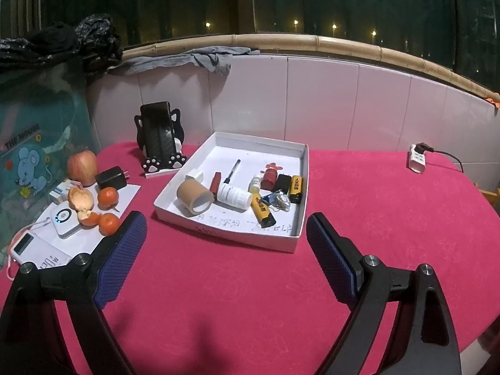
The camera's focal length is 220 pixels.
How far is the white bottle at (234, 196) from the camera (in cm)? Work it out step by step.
Actual size ≈ 6.4 cm
Opposite edges: (217, 191), (250, 202)
Size in the image = √((250 - 217)² + (202 - 191)²) = 35 px
Distance from the camera = focal length × actual size / size in the image = 220 × 6.4 / 35 = 40.2 cm
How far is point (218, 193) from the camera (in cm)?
40.9
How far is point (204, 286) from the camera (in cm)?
27.2
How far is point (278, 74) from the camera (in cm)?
50.6
